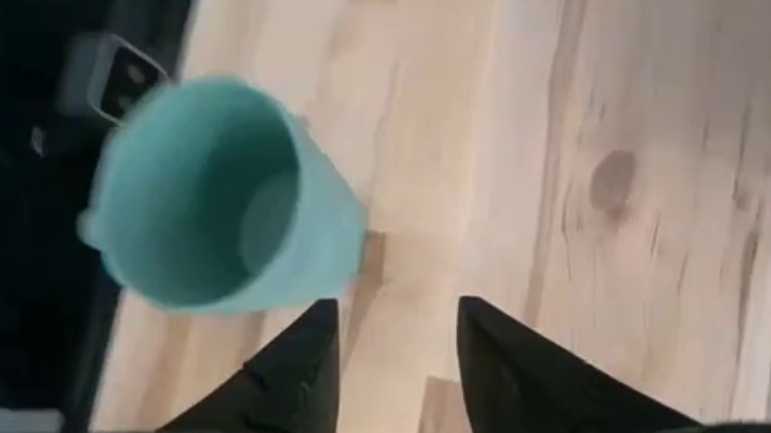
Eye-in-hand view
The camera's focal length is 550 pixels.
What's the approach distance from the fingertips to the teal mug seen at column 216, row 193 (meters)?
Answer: 0.157 meters
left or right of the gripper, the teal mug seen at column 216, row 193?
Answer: left
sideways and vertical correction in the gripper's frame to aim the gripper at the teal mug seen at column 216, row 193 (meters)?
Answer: 0.076 meters left and 0.020 meters down
